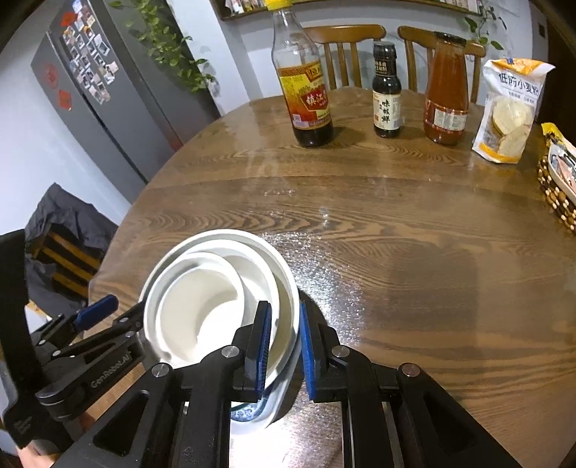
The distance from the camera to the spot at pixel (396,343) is 17 centimeters.
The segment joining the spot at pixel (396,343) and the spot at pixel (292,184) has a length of 23 centimeters.
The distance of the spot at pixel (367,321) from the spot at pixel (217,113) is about 152 centimeters.
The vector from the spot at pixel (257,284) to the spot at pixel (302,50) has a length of 28 centimeters.
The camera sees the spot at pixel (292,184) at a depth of 31 centimeters.
